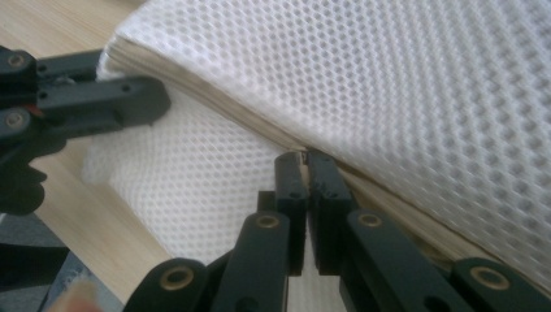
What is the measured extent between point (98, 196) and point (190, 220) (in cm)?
12.0

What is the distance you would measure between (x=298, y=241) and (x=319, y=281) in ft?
0.188

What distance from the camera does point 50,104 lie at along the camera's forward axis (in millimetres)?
109

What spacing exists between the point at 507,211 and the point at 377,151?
1.76 inches

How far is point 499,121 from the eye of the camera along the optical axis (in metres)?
0.092

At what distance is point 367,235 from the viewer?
0.203 feet

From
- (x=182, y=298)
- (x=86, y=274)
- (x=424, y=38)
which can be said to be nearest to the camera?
(x=182, y=298)

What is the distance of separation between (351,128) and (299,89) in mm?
34

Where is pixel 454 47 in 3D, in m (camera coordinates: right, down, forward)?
(0.066, -0.040, 0.103)

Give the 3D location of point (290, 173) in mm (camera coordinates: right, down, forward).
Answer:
(5, 5, 85)

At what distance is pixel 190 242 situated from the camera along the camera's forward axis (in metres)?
0.136

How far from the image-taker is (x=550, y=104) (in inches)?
3.00

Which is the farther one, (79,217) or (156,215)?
(79,217)

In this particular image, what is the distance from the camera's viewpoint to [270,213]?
0.070 m

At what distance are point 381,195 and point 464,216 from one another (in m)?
0.024

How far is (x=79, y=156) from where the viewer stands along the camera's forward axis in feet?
0.736

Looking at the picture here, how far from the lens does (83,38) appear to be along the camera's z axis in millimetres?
243

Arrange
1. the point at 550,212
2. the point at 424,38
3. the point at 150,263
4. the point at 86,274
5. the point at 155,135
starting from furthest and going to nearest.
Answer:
the point at 86,274
the point at 150,263
the point at 155,135
the point at 424,38
the point at 550,212

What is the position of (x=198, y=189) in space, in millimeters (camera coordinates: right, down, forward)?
(-37, 16, 135)

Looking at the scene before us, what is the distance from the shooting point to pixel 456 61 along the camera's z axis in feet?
0.334

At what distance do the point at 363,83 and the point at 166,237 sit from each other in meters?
0.119

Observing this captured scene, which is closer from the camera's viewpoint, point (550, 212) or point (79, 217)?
point (550, 212)
